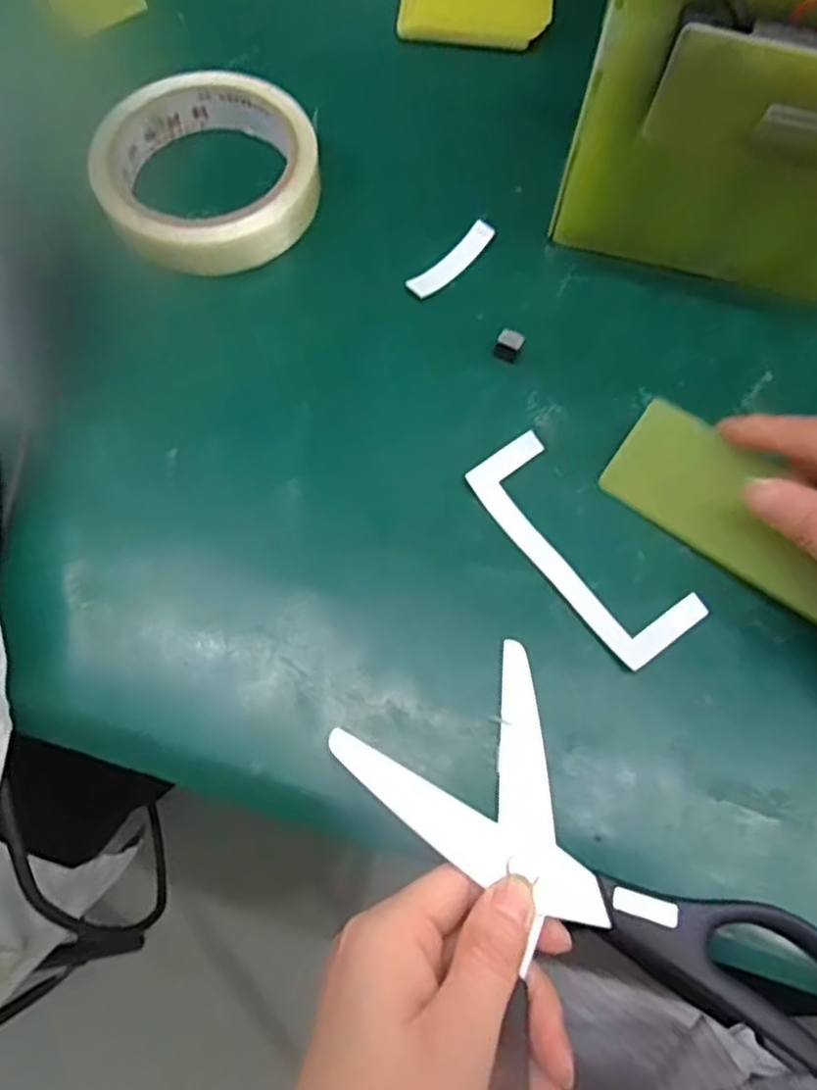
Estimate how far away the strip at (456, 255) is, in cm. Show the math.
Edge pixels: (413, 295), (493, 227)
Physical size ≈ 4.7 cm
Apparent size = √((493 − 413)² + (295 − 227)²) = 105 px
Focal length ≈ 710 px
Depth = focal length × physical size ÷ apparent size = 710 × 4.7 ÷ 105 = 31.8 cm
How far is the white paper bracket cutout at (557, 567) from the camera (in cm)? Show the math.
Edge pixels: (497, 450), (671, 645)
Physical size ≈ 10.0 cm
Apparent size = √((671 − 497)² + (645 − 450)²) = 261 px
Depth = focal length × physical size ÷ apparent size = 710 × 10.0 ÷ 261 = 27.2 cm
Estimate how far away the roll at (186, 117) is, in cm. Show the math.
Edge pixels: (86, 172), (320, 172)
Physical size ≈ 10.5 cm
Apparent size = 320 − 86 = 234 px
Depth = focal length × physical size ÷ apparent size = 710 × 10.5 ÷ 234 = 31.9 cm
